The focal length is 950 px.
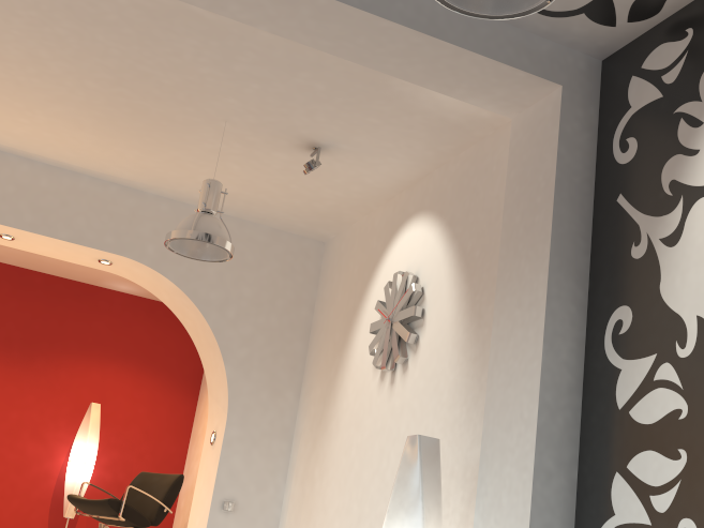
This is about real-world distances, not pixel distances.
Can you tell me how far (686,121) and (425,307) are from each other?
2.05m

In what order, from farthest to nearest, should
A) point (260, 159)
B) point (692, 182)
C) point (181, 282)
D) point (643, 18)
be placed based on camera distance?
point (181, 282)
point (260, 159)
point (643, 18)
point (692, 182)

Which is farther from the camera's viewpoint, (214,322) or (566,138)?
(214,322)

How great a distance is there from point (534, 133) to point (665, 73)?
26.0 inches

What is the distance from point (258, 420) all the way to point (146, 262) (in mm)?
1346

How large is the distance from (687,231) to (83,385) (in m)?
6.96

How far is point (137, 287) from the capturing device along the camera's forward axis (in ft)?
30.4

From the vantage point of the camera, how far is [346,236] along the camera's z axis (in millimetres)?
6794

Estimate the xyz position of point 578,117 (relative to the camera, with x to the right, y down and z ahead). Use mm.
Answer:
(987, -641, 4133)

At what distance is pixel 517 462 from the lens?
3.74 m

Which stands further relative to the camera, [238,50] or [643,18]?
[238,50]

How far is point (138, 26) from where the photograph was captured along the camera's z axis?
179 inches

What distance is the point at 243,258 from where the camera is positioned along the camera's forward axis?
22.6 feet

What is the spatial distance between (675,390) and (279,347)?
3899mm

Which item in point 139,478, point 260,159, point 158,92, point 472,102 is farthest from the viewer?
point 139,478

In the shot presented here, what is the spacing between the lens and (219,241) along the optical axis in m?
5.05

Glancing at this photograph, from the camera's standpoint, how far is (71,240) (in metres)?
6.42

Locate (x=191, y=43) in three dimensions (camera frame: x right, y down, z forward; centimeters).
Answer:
(-79, -109, 464)

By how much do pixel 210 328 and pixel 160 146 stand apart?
1428 millimetres

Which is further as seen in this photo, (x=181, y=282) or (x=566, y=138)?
(x=181, y=282)

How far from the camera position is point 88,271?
29.4 feet

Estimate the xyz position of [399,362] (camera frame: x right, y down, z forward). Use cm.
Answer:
(26, 55, 536)

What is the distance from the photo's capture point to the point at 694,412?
126 inches
